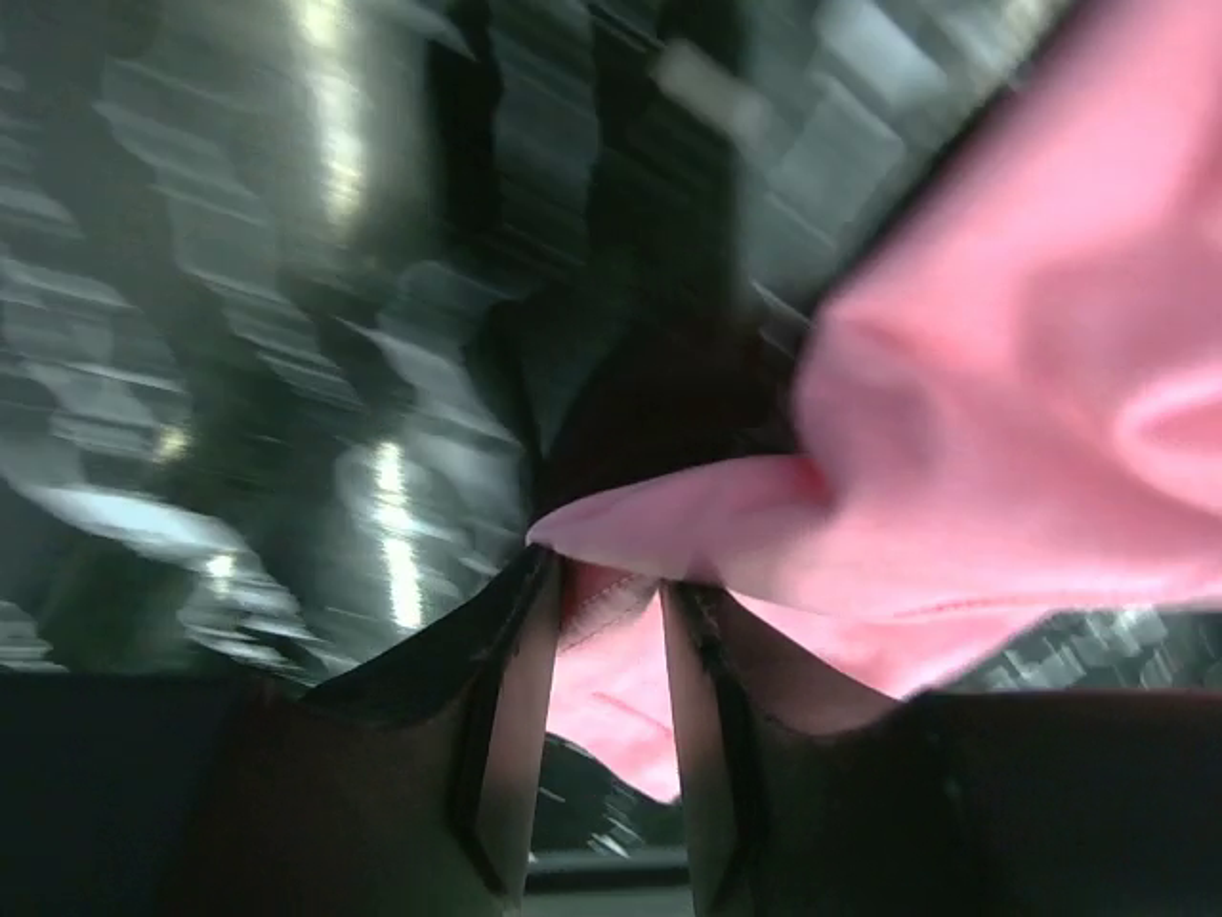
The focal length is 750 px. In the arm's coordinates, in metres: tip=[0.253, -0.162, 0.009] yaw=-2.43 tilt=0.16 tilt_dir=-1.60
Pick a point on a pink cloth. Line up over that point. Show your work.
Pink cloth: pixel (1007, 392)
Spot straight below the gripper: (604, 562)
Offset right in the picture ≈ 0.064 m
Offset up in the picture ≈ 0.045 m
Picture right, in the arm's axes = (cos(yaw), sin(yaw)) = (cos(-2.43), sin(-2.43)) = (-0.757, -0.653)
Picture up, in the arm's axes = (-sin(yaw), cos(yaw)) = (0.653, -0.757)
Move = offset right × picture right + offset up × picture up = 0.064 × (-0.757, -0.653) + 0.045 × (0.653, -0.757) = (-0.019, -0.076) m
Target = tip + move = (0.253, -0.162) + (-0.019, -0.076) = (0.234, -0.238) m
Length of the move = √((-0.019)² + (-0.076)²) = 0.078 m
Lined up before moving (within 0.02 m)? 0.078 ≥ 0.02, so no
